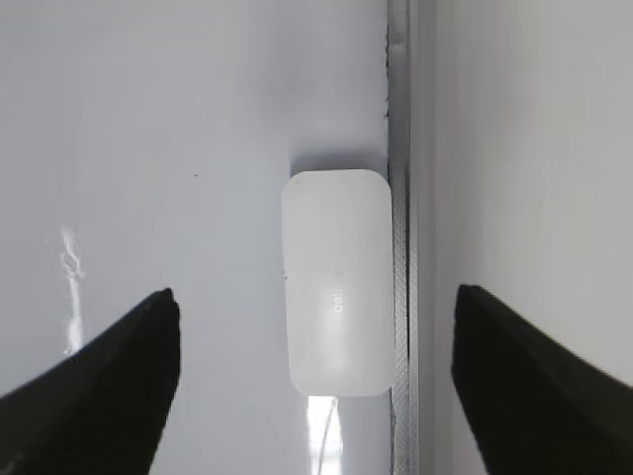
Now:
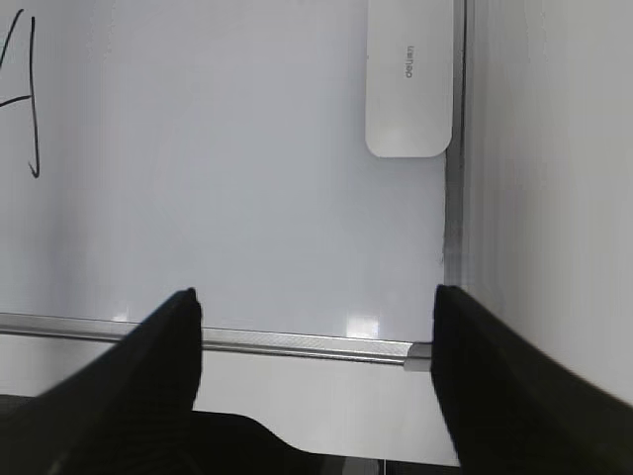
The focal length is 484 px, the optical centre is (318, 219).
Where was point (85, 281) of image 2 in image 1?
out of view
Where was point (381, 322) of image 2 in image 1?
out of view
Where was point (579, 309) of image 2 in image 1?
out of view
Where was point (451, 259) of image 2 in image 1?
out of view
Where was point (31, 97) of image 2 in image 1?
out of view
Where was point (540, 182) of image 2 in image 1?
hidden
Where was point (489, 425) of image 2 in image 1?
on the gripper
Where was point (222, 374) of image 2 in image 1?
out of view
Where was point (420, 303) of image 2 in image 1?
out of view
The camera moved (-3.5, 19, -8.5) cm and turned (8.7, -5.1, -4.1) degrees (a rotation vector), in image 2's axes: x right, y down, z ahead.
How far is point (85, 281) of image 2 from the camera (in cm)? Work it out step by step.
Match in image 1: out of view, so can't triangulate
Depth ≈ 42.4 cm
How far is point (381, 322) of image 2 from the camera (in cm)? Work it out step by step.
Match in image 1: out of view, so can't triangulate
Depth ≈ 37.7 cm
